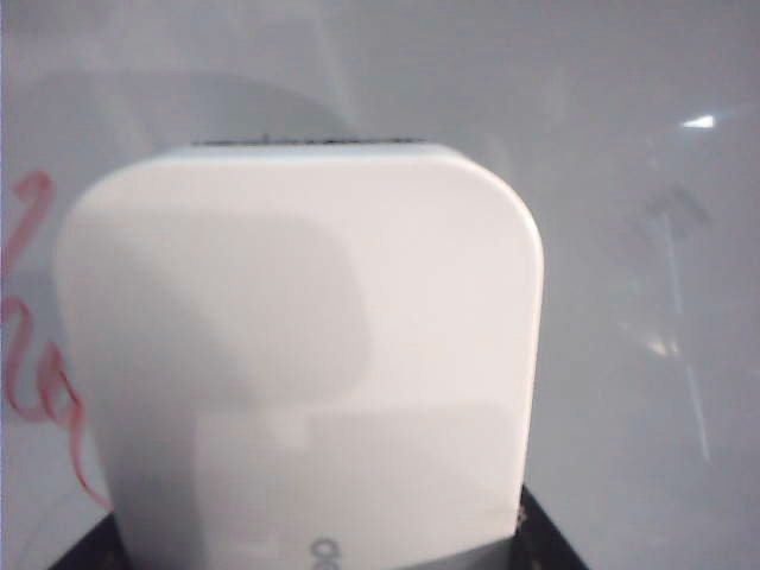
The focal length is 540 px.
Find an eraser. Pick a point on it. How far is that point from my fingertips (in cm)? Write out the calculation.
Where the fingertips would meet: pixel (336, 493), depth: about 9.6 cm
Eraser: pixel (310, 344), depth: about 7.8 cm
Forward = object depth - fingertip depth = 7.8 - 9.6 = -1.8 cm
Right of the fingertips: about -0.2 cm
Down from the fingertips: about -2.8 cm
Straight-line distance = sqrt(forward^2 + right^2 + down^2) = sqrt((-1.8)^2 + (-0.2)^2 + (-2.8)^2) = 3.3 cm
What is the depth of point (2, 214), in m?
0.145
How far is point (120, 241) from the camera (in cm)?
7.2
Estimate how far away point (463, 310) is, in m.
0.078
